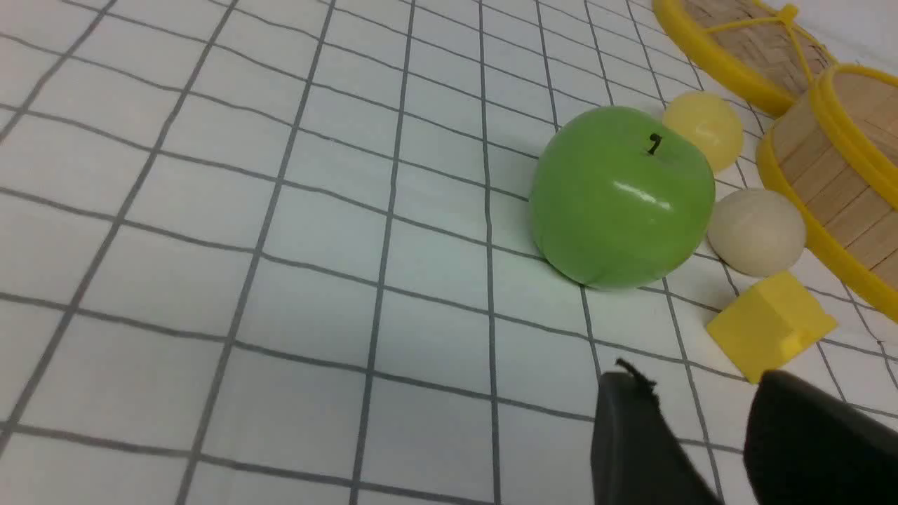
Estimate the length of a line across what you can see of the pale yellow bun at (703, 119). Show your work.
Real size ≈ 5.2 cm
Edge pixels: (679, 96), (739, 155)
Size in the image = √((739 − 679)² + (155 − 96)²) = 84 px
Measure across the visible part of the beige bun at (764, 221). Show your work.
Real size ≈ 4.8 cm
Edge pixels: (729, 265), (786, 195)
Size in the image = √((786 − 729)² + (265 − 195)²) = 90 px
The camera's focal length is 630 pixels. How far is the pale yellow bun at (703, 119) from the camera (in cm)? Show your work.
Depth = focal length × real size / size in the image = 630 × 5.2 / 84 = 39.0 cm
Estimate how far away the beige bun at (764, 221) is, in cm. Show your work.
Depth = focal length × real size / size in the image = 630 × 4.8 / 90 = 33.6 cm
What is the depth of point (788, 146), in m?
0.423
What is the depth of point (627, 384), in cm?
10.8
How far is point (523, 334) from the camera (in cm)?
26.5
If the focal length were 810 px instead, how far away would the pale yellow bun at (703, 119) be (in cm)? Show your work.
Depth = focal length × real size / size in the image = 810 × 5.2 / 84 = 50.1 cm
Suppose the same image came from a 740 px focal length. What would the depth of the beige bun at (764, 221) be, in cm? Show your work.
Depth = focal length × real size / size in the image = 740 × 4.8 / 90 = 39.5 cm
